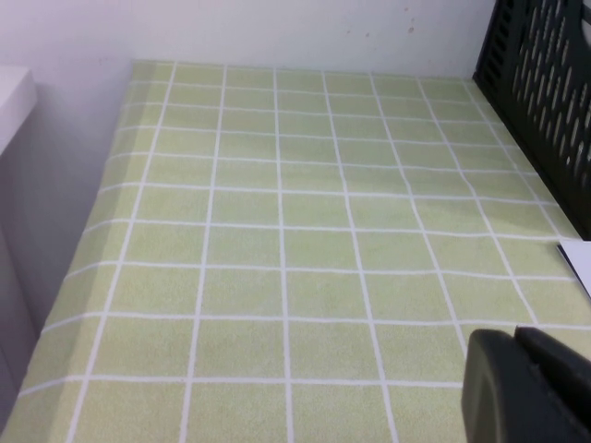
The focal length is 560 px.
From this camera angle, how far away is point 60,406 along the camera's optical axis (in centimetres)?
26.6

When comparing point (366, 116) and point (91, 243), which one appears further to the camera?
point (366, 116)

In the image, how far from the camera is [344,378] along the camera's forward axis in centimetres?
29.4

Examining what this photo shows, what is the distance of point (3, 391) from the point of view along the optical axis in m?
0.66

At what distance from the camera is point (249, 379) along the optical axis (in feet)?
0.94

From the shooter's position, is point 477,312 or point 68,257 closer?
point 477,312

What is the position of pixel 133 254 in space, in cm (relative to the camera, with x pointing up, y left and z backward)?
(-1.7, 10.2, -35.2)

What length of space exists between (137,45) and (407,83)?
0.28m

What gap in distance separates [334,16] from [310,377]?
39.8cm

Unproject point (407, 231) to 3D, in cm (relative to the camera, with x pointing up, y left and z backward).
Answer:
(-0.3, -7.8, -39.5)

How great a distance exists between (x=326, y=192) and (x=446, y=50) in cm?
27.3

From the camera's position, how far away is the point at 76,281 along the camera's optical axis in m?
0.33

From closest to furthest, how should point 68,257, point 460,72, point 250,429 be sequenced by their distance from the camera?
point 250,429 < point 460,72 < point 68,257

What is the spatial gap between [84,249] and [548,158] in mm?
361

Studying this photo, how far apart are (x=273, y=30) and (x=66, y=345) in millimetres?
389

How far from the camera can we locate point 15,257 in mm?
713

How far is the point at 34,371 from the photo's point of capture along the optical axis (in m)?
0.28

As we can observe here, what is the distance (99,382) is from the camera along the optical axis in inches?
10.97

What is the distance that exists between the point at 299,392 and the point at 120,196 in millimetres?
200

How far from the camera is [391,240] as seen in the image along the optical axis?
38.6 centimetres

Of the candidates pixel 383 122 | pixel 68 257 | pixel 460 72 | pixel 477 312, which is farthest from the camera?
pixel 68 257

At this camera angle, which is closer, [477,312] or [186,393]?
[186,393]

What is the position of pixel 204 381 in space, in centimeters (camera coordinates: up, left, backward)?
(-7.8, 4.7, -28.4)
